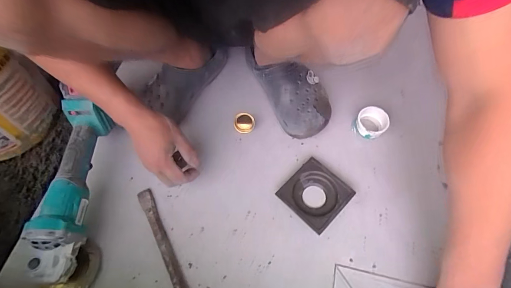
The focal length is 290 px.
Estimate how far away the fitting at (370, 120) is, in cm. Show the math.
Edge pixels: (355, 122), (390, 122)
True span ~ 6.7 cm
Span in the image = 390 - 355 = 35 px
Depth = focal length * true span / span in the image = 290 * 6.7 / 35 = 55.5 cm
